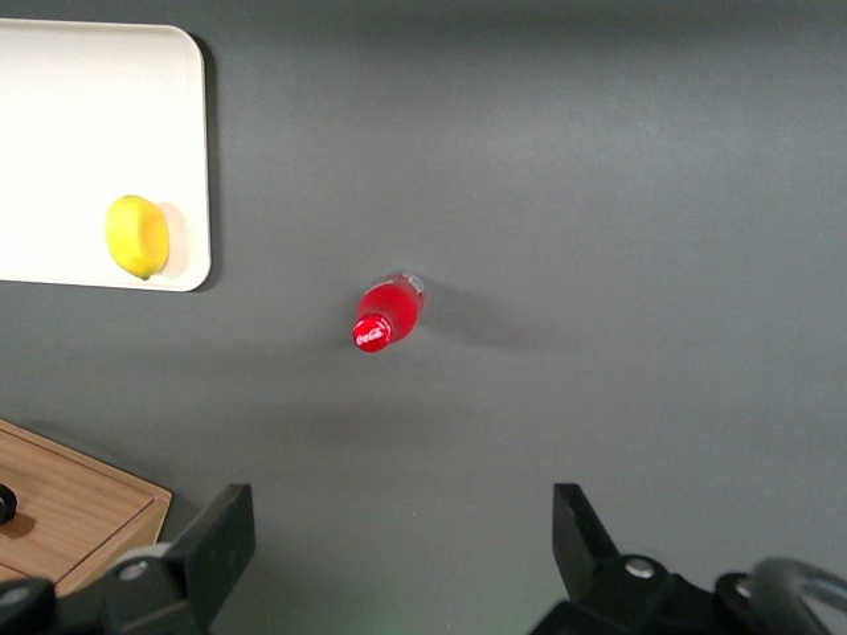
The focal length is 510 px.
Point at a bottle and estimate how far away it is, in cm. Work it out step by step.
Pixel: (392, 303)
Edges: (360, 301), (415, 324)
Size in the image = sqrt((415 - 360)^2 + (324 - 301)^2) = 60 px
True size: about 5.0 cm
Distance = focal length * true size / size in the image = 510 * 5.0 / 60 = 42.5 cm
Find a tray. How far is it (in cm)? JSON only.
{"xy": [103, 99], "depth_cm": 51.7}
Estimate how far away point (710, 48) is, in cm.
47.1
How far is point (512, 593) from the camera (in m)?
0.604
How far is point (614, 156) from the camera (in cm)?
49.6
